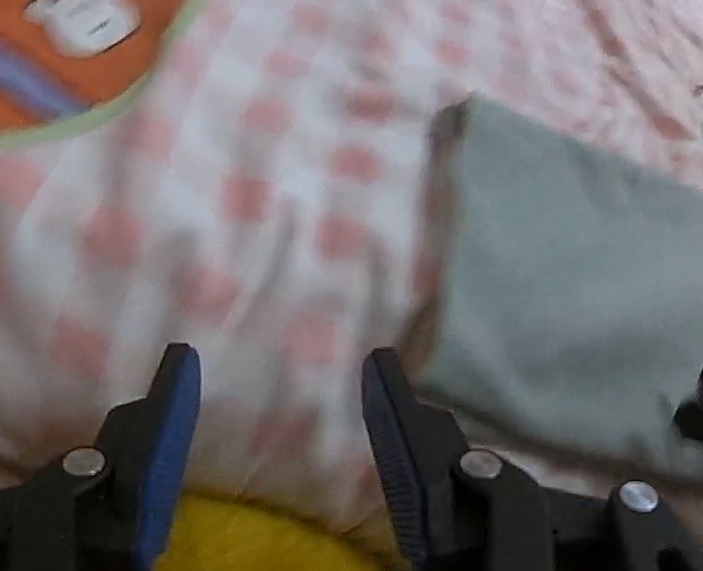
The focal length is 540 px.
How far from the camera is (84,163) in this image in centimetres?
14.8

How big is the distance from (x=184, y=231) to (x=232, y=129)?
0.044 metres

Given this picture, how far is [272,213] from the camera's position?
171mm

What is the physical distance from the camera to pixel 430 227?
0.627 ft

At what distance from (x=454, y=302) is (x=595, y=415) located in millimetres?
77

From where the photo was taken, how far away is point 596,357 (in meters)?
0.198

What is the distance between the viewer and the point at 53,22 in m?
0.162

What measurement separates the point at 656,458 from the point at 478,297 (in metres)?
0.114

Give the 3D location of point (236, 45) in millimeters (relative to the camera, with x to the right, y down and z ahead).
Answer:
(-43, -94, 192)

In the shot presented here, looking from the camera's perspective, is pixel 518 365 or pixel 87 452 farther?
pixel 518 365

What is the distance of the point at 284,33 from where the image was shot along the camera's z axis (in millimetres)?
207

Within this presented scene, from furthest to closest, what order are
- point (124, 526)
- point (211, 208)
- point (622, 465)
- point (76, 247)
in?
point (622, 465), point (211, 208), point (76, 247), point (124, 526)

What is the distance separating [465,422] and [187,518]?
0.323ft

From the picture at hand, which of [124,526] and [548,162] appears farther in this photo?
[548,162]

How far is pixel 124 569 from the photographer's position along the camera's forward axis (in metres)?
0.068

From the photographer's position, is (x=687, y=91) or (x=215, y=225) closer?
(x=215, y=225)

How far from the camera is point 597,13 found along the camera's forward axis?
1.204 ft

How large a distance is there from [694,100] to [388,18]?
1.104 feet

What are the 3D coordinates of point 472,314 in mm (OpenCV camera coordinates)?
(40, 10, 173)

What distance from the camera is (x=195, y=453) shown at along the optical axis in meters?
0.161

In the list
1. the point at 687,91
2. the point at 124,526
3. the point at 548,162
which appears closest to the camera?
the point at 124,526

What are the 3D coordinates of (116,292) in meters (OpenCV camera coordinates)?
(-0.067, 0.003, 0.145)

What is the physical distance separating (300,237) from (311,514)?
0.316ft
